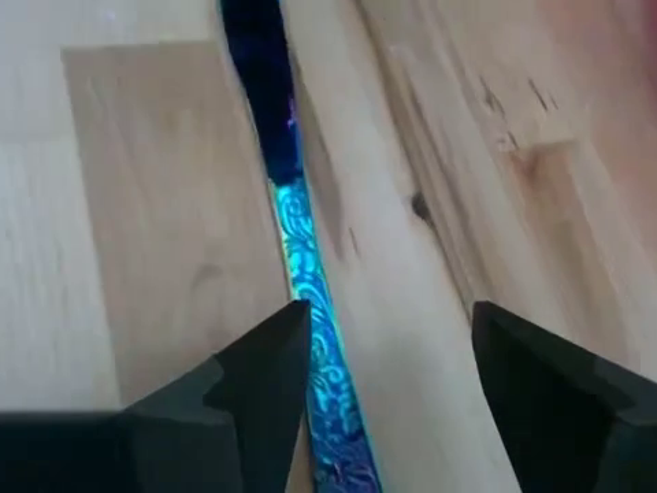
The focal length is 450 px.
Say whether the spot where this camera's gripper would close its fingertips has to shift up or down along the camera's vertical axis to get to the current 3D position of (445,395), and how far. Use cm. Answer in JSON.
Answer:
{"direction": "down", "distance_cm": 2.4}

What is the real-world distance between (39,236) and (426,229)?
10.7 cm

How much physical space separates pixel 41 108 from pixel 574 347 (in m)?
0.14

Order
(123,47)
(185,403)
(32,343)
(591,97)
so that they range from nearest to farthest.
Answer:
(185,403) → (32,343) → (123,47) → (591,97)

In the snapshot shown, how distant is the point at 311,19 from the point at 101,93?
0.07 meters

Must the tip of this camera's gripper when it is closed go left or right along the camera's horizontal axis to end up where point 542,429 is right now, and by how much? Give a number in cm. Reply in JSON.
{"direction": "right", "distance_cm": 2.0}

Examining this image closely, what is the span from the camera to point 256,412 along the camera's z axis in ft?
0.21

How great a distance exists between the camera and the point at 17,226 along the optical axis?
0.12 meters

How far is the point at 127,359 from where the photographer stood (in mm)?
112

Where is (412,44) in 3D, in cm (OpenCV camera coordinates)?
(3.1, -7.4, 16.1)

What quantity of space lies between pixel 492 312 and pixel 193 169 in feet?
0.29

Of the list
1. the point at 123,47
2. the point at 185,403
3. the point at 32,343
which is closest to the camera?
the point at 185,403

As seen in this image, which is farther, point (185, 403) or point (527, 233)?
point (527, 233)

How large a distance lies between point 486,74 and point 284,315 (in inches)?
5.00

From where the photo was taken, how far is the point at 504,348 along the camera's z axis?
8.7 centimetres

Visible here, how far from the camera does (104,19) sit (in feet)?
0.45

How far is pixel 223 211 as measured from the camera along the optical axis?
128 mm

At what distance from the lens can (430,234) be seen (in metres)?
0.14

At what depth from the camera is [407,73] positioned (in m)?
0.16

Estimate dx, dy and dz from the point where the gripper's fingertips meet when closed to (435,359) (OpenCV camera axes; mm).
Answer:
(15, 15, 19)

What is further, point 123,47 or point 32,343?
point 123,47

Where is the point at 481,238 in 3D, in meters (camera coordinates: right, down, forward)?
(0.050, -0.002, 0.143)

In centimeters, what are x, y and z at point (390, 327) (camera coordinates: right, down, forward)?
(1.8, 2.3, 12.8)

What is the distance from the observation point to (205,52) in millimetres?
142

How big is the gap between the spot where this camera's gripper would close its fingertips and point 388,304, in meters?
0.02

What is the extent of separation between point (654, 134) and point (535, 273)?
92 mm

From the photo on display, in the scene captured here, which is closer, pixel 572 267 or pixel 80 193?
pixel 80 193
